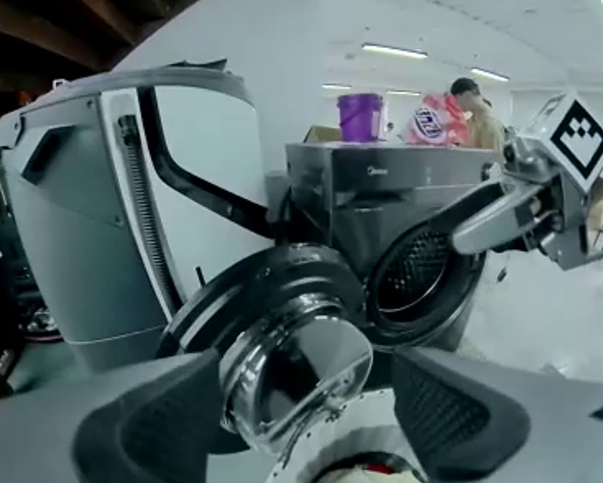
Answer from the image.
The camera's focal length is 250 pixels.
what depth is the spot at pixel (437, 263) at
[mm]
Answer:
721
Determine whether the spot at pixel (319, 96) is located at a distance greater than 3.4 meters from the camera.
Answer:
no
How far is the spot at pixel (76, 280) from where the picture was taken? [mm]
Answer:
450
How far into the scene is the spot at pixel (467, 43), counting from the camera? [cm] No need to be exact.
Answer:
271
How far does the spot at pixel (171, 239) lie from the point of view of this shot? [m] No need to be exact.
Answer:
0.52
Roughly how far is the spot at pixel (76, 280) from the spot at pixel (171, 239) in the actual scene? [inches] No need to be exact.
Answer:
10
